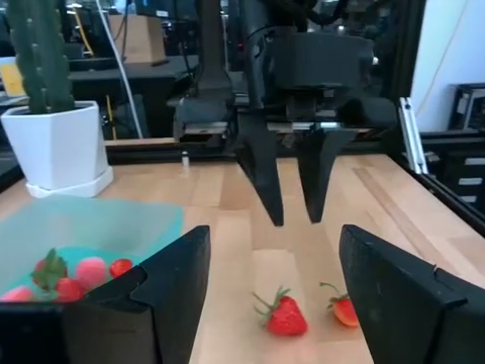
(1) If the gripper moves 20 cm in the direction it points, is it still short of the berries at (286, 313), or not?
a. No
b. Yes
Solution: a. No
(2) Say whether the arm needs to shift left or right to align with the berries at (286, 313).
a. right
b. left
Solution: a. right
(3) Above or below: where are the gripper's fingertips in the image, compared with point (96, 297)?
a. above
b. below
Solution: a. above
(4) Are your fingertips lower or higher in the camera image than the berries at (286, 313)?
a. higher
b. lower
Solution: a. higher
